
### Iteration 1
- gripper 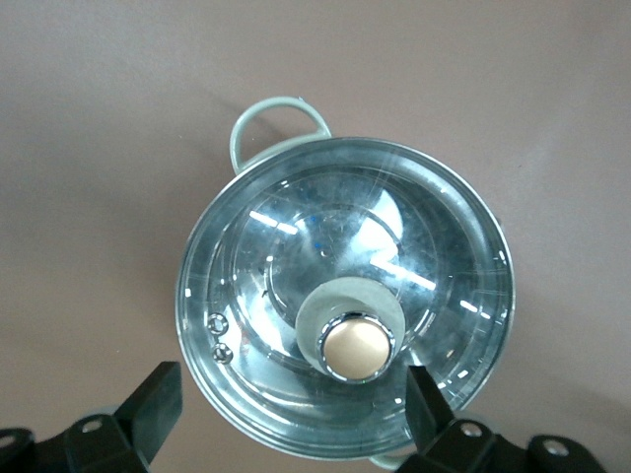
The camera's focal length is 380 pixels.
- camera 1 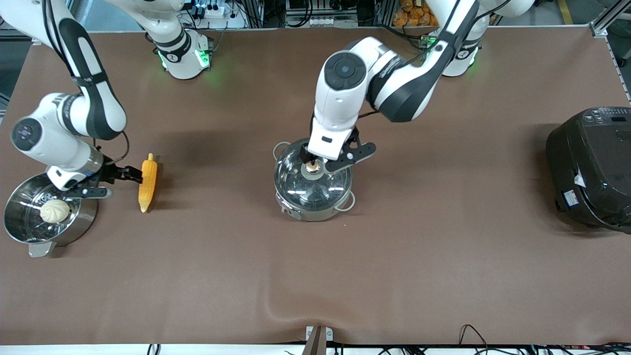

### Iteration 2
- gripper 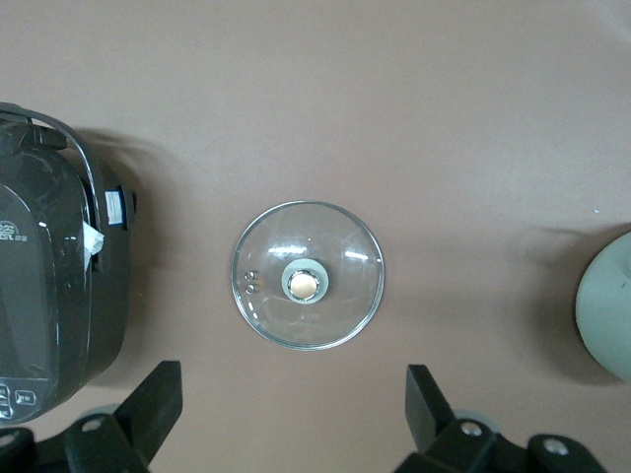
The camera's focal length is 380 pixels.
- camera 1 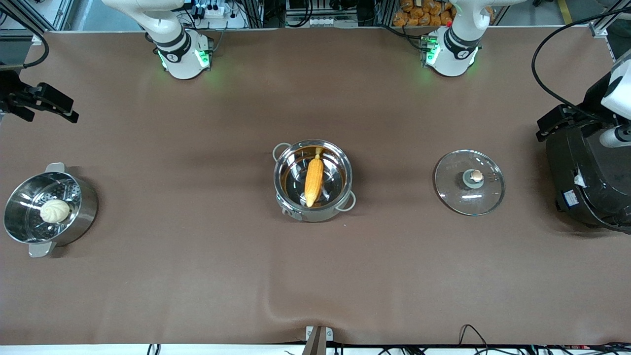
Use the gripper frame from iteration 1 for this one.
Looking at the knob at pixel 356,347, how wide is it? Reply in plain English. Around 2.4 inches across.
